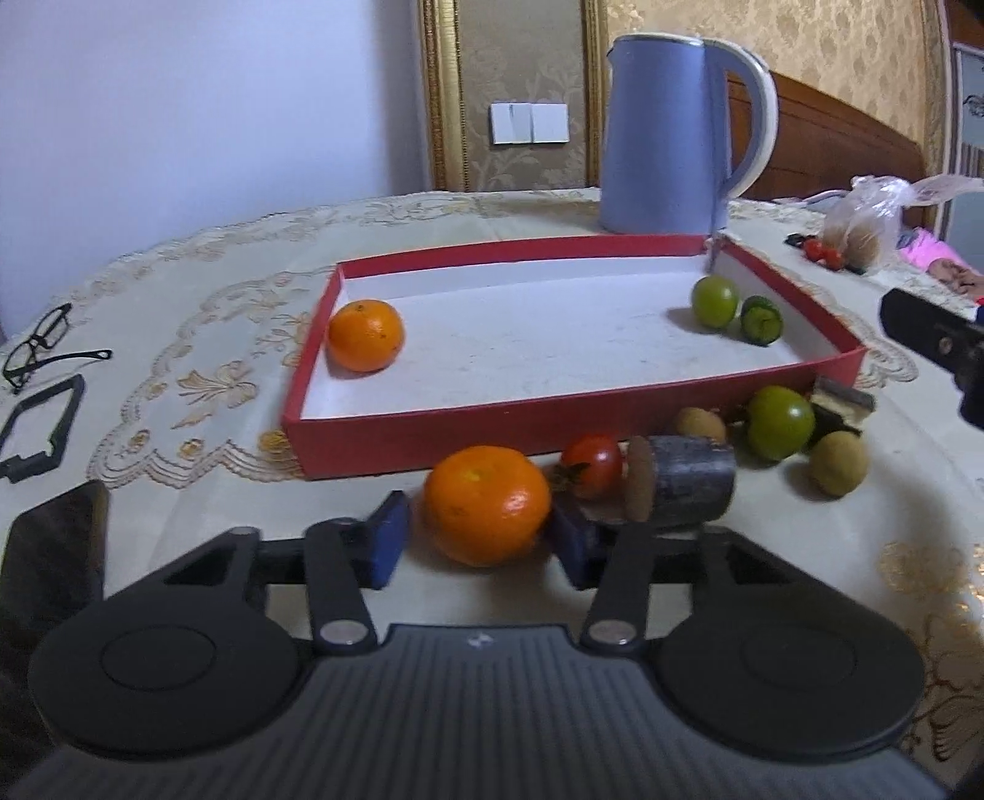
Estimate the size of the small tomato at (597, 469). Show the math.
Real span ≈ 2.4 cm
Edges: (582, 437), (608, 494)
Span in pixels = √((608 - 582)² + (494 - 437)²) = 63 px
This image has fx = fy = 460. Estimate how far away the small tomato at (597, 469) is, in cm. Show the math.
Depth = focal length · real span / span in pixels = 460 · 2.4 / 63 = 17.5 cm
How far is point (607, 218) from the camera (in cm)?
47.7
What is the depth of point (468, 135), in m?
0.840
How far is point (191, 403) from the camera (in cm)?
24.3
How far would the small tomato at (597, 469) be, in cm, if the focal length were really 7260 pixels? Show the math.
Depth = focal length · real span / span in pixels = 7260 · 2.4 / 63 = 276.6 cm
